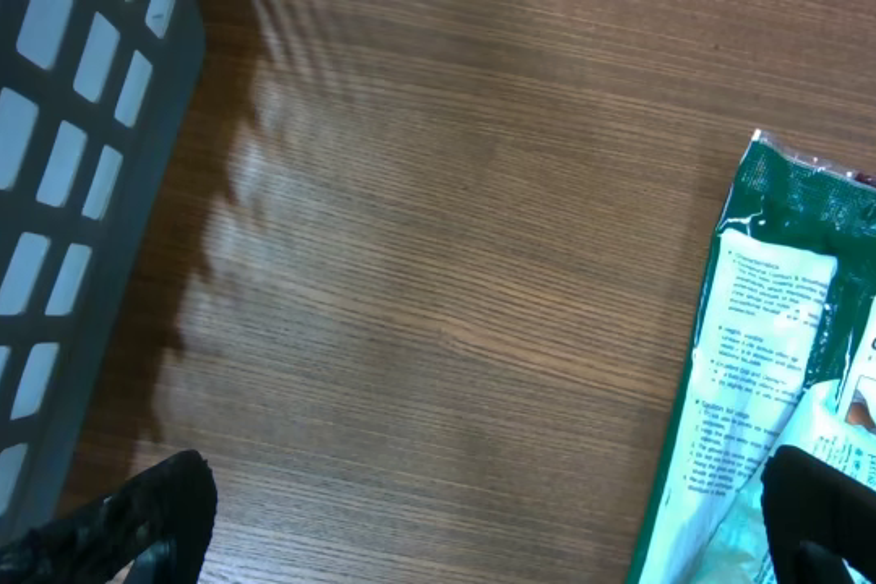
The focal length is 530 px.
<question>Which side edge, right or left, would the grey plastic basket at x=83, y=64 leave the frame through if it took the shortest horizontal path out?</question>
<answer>left</answer>
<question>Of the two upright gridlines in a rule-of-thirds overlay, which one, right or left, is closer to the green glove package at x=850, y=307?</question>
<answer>right</answer>
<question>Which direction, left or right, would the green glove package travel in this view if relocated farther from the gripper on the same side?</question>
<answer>right</answer>
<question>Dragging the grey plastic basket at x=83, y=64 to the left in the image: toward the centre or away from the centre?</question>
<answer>away from the centre</answer>
